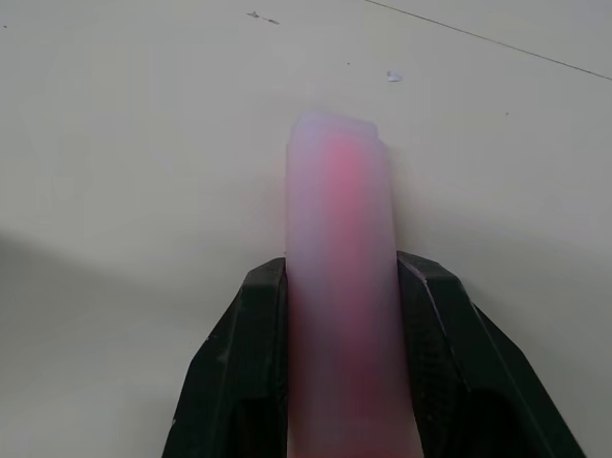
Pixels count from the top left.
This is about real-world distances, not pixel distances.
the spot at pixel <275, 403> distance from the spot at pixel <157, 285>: 0.053m
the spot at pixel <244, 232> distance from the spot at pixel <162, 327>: 0.031m
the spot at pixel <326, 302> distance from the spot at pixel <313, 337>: 0.007m
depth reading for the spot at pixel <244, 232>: 0.107m
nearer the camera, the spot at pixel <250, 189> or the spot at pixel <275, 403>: the spot at pixel <275, 403>
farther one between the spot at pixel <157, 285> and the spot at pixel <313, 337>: the spot at pixel <157, 285>
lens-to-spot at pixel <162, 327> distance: 0.097m
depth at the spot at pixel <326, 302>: 0.083m
